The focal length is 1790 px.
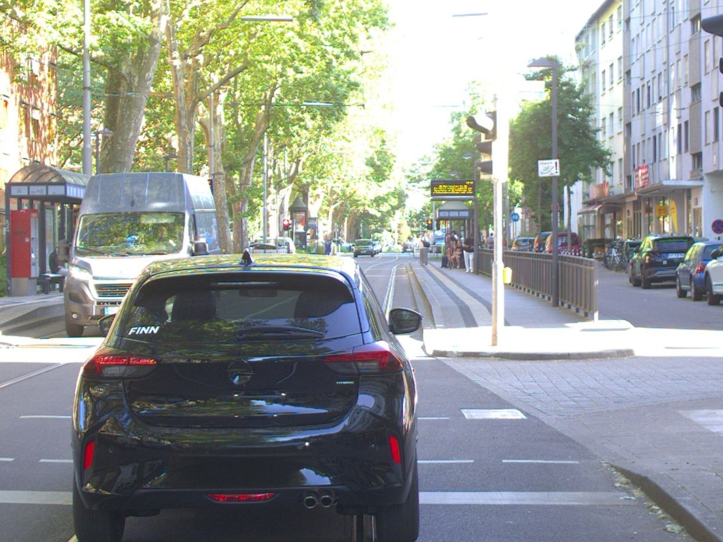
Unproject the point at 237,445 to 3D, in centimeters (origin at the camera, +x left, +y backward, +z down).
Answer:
(56, -807, 78)

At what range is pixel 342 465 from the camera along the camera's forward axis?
26.6 ft

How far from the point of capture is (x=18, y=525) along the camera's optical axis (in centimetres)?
961

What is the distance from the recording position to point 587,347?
22.5 m

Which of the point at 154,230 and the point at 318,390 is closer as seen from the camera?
the point at 318,390

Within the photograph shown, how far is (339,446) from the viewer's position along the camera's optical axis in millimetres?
8083

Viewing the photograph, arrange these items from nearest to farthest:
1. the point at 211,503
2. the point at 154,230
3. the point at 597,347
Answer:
the point at 211,503
the point at 597,347
the point at 154,230

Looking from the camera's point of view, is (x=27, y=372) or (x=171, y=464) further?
(x=27, y=372)

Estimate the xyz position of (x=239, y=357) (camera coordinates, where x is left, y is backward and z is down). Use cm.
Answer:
(55, -807, 39)

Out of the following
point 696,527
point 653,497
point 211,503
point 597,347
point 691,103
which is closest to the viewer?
point 211,503

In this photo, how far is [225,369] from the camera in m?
8.09

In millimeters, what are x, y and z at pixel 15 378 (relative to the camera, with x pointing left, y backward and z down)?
(3795, -19637, 1175)

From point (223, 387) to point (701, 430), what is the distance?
685 centimetres

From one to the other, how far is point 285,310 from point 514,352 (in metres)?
13.8

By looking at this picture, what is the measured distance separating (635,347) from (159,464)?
1489 centimetres

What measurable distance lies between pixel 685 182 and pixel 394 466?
68025mm

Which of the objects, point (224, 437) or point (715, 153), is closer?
point (224, 437)

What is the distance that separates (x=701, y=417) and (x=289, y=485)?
7.69m

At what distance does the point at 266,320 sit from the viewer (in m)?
8.27

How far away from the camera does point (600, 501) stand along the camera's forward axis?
10480 mm

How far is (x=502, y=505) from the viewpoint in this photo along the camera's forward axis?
1029cm

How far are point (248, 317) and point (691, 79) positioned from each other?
73.6 m

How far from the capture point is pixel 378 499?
8.10 m
